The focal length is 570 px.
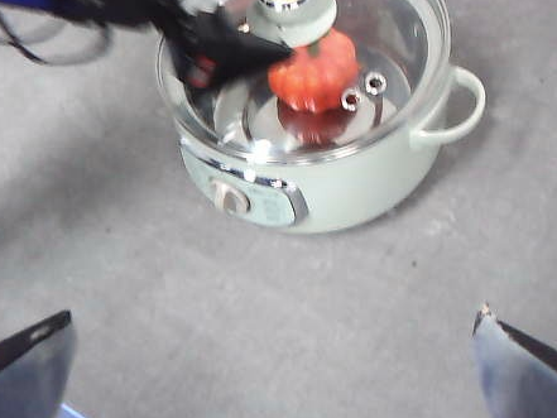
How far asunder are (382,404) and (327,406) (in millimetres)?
43

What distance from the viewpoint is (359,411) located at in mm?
455

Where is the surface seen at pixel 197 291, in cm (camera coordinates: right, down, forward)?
(-7.5, 7.7, 52.8)

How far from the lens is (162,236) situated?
56.2 cm

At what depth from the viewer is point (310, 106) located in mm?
516

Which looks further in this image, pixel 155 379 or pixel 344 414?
pixel 155 379

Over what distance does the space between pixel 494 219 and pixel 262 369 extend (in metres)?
0.247

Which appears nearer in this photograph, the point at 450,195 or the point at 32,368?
the point at 32,368

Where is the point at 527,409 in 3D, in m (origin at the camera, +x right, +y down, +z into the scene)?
(0.046, 0.037, 0.105)

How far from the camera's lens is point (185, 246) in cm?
55.3

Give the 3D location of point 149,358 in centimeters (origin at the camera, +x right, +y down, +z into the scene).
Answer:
(-11.4, 13.2, 50.4)

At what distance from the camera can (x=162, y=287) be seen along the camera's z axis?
1.755ft

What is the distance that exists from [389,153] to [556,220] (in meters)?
0.184

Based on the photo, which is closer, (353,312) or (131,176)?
(353,312)

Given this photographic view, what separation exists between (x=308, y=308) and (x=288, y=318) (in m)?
0.020

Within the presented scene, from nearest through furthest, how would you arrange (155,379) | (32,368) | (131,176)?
1. (32,368)
2. (155,379)
3. (131,176)

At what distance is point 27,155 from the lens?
637 mm

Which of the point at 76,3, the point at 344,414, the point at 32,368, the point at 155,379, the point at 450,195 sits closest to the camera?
the point at 32,368

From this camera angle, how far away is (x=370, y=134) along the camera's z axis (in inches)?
16.39

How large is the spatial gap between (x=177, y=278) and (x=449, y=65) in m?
0.303

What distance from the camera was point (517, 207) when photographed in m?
0.518

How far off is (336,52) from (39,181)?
347mm

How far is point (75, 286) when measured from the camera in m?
0.549
